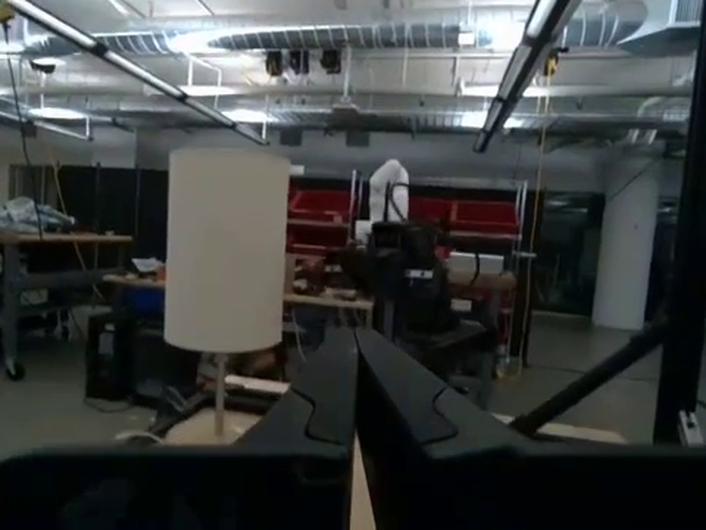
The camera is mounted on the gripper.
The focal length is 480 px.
Looking through the camera, the point at (512, 336) is about 3.9 m away.
Looking at the point at (5, 253) and the point at (652, 380), the one further back is the point at (652, 380).
The point at (569, 80) is at a depth of 4.0 m.
The point at (16, 147) lies at roughly 4.5 m from the camera.
Looking through the camera, the point at (155, 41) is about 3.7 m away.
Measured point to point, the point at (155, 41) and the point at (512, 336) are 3.7 m apart.
